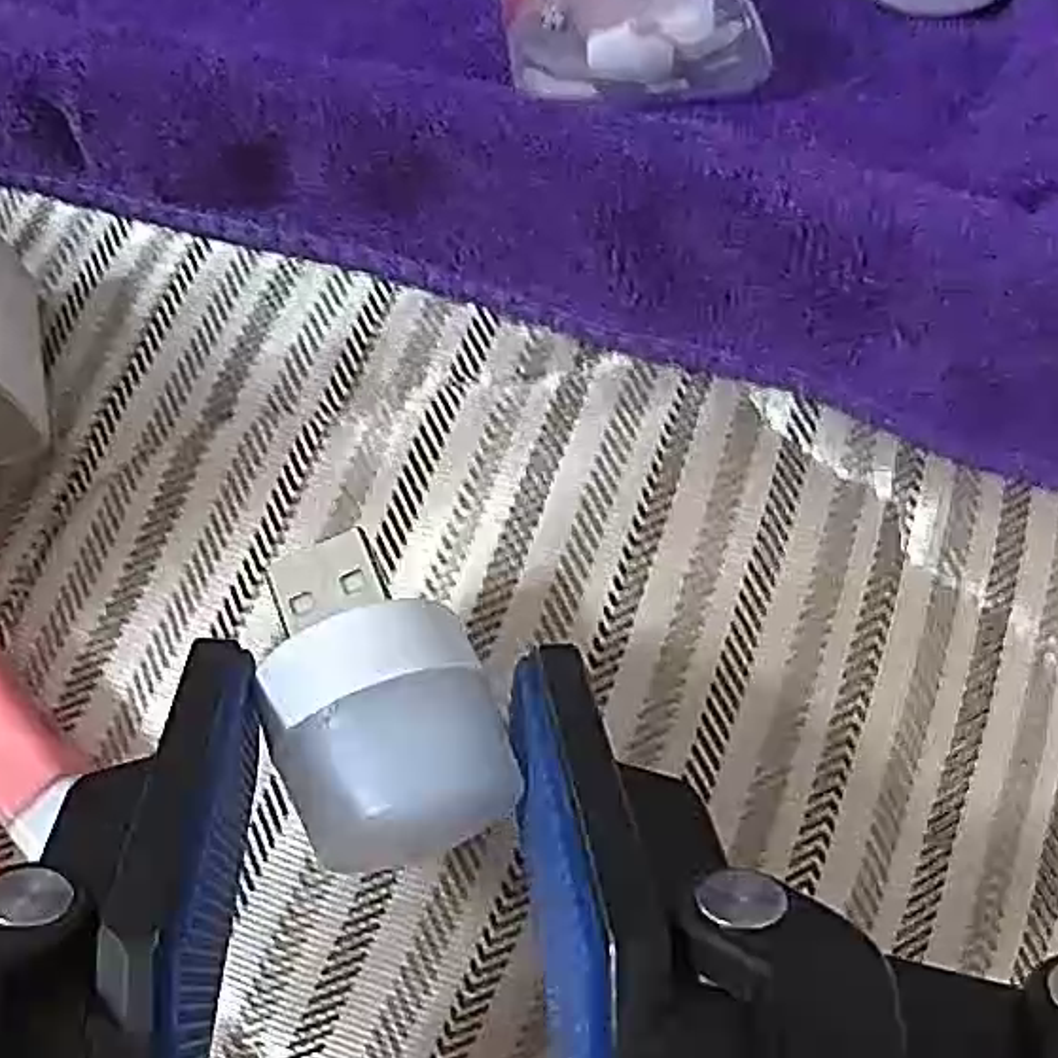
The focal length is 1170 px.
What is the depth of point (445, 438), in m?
0.160
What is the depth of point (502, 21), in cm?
17.7
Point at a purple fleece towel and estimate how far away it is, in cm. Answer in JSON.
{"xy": [288, 4], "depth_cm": 20.1}
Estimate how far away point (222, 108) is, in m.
0.152
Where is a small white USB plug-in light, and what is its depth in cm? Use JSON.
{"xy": [387, 733], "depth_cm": 11.1}
